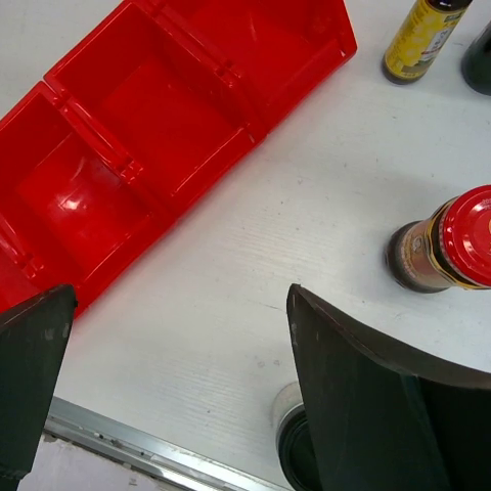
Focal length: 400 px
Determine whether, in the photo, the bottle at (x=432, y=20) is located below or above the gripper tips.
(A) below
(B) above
(B)
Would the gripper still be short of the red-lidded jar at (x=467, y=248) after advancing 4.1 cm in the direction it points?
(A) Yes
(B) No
(A)
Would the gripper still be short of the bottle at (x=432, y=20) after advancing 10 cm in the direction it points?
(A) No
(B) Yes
(B)
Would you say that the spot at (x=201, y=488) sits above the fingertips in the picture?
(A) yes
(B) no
(B)
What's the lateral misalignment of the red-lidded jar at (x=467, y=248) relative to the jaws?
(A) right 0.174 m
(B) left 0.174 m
(A)
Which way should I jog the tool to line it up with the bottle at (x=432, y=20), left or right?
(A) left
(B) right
(B)
